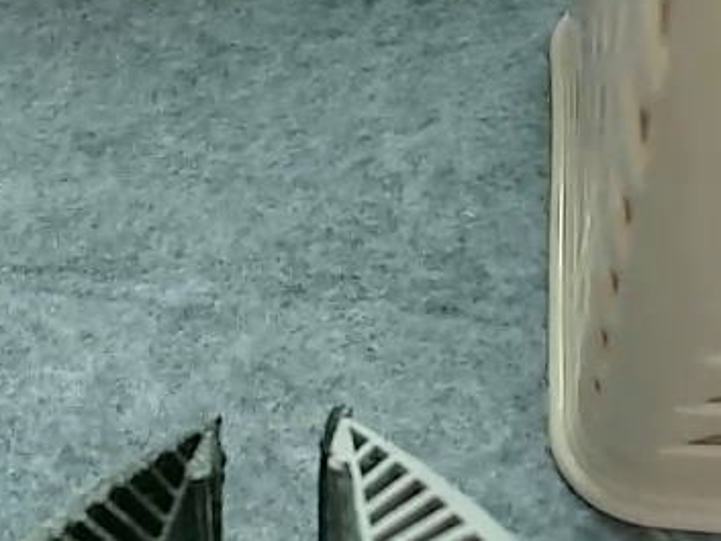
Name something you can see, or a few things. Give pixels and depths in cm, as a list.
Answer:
- grey carpet [3, 133]: 26.5 cm

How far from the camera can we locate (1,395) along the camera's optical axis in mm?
213

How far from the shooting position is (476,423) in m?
0.198

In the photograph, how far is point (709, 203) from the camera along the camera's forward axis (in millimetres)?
110

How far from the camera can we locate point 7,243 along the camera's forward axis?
0.240 meters

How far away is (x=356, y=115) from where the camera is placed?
0.252 meters

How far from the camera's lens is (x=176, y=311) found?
8.72 inches

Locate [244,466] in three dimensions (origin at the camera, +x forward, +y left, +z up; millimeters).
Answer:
(197, 25, -42)

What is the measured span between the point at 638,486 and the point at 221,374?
0.297 feet

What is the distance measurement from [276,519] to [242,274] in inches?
2.51

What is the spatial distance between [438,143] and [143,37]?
0.333ft

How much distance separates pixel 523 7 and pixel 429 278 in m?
0.093

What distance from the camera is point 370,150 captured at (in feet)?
0.801

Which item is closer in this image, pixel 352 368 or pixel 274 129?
pixel 352 368

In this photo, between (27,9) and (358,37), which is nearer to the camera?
(358,37)

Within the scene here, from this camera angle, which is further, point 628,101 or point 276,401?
point 276,401

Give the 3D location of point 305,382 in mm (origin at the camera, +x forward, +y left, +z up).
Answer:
(207, 12, -25)

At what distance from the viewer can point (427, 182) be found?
236 millimetres
